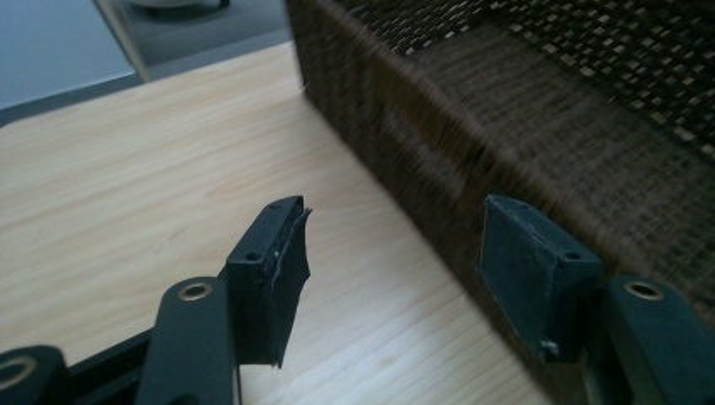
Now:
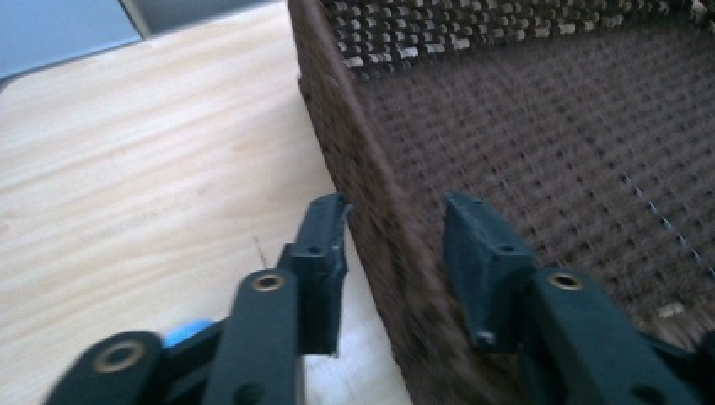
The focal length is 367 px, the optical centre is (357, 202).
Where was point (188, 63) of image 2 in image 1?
[168, 110]
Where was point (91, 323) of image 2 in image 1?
hidden
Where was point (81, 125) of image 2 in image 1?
[63, 171]
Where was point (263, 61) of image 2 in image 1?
[239, 109]
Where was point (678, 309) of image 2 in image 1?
hidden
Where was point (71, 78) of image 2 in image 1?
[57, 125]
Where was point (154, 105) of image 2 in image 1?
[134, 151]
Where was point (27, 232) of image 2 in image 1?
[3, 276]
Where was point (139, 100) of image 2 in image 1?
[120, 146]
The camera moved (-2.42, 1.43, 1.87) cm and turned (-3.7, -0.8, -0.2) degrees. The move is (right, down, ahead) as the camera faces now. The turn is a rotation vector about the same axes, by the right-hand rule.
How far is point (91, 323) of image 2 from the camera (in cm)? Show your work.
In image 1: hidden, so can't triangulate
Estimated depth: about 20.6 cm
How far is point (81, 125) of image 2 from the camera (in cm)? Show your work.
In image 1: (63, 171)
Lens distortion: small
Without the rotation = (63, 171) rotated by (3.7, 0.8, 0.2) degrees = (69, 146)
Disparity in y = 146 - 125 = 21 px
Pixels from centre = 146 - 202 = -56 px
Depth = (focal length * move down - pixels from centre * move ahead) / disparity = (367 * 1.43 - (-56) * 1.87) / 21 = (524.81 - (-104.72)) / 21 = 629.53 / 21 = 30.0 cm
